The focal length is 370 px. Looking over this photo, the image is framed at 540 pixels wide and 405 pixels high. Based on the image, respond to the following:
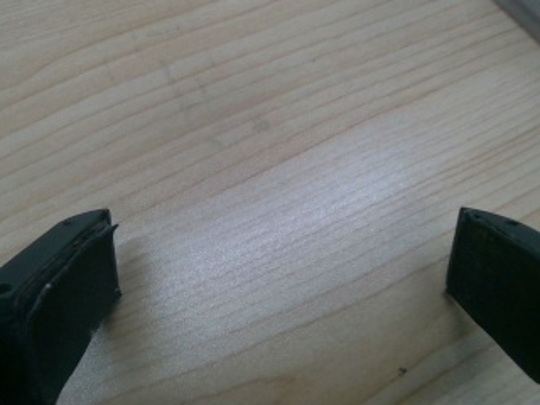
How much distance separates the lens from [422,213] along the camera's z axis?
0.389ft

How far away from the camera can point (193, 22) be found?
14.0 cm

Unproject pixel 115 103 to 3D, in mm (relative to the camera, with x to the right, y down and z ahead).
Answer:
(-54, -35, 124)

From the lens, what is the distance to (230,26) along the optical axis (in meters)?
0.141

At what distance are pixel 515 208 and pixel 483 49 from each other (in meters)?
0.064

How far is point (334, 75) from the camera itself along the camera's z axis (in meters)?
0.136

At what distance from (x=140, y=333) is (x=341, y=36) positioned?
12.6 cm

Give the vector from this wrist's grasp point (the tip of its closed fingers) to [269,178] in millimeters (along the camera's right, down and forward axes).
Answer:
(-1, -15, 5)

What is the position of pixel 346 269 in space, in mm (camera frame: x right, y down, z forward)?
(22, 20, 110)

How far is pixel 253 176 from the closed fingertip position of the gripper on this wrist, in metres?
0.018

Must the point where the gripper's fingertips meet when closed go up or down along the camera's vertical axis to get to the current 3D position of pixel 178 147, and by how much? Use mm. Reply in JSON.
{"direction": "up", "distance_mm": 26}

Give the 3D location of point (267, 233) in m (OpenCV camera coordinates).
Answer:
(-0.001, 0.010, 0.112)

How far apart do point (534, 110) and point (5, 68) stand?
19.0 cm

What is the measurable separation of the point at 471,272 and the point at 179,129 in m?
0.094

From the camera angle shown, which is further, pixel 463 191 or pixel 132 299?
pixel 463 191

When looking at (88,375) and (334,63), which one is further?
(334,63)

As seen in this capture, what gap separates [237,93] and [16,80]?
0.080 m

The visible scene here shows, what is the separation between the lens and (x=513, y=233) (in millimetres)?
76

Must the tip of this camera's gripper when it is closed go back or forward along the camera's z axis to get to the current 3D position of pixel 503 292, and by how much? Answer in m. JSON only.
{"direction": "back", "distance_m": 0.036}

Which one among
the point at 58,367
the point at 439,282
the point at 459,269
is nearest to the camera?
the point at 58,367

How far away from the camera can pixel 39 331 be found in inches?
2.29

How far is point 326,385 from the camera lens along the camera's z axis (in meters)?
0.097

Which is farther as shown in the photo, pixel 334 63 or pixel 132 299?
pixel 334 63

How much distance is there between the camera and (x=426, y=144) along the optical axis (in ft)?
0.420

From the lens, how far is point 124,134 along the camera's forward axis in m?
0.120

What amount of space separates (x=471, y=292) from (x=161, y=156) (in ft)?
0.311

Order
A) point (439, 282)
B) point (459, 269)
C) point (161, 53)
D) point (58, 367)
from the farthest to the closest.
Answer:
point (161, 53) > point (439, 282) > point (459, 269) > point (58, 367)
